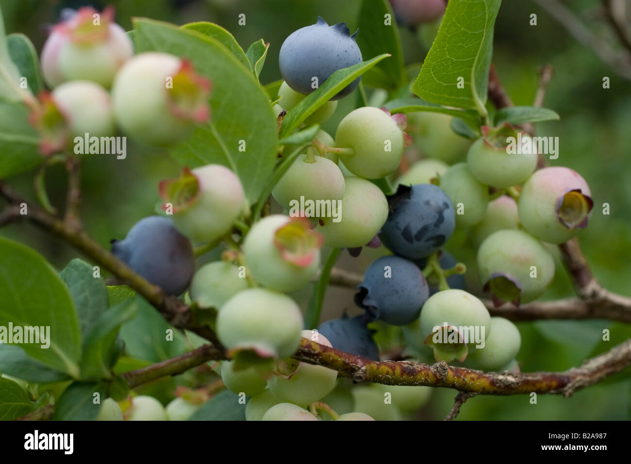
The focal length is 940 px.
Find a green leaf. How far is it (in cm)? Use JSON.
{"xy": [226, 105], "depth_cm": 13.9}
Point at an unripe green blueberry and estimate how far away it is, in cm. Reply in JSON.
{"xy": [159, 98], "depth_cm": 12.3}
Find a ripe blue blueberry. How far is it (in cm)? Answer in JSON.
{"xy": [157, 254], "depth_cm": 13.8}
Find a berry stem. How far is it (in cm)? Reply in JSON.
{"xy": [332, 149], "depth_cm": 16.1}
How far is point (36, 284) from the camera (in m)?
0.141
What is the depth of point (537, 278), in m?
0.191
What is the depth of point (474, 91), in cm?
19.0
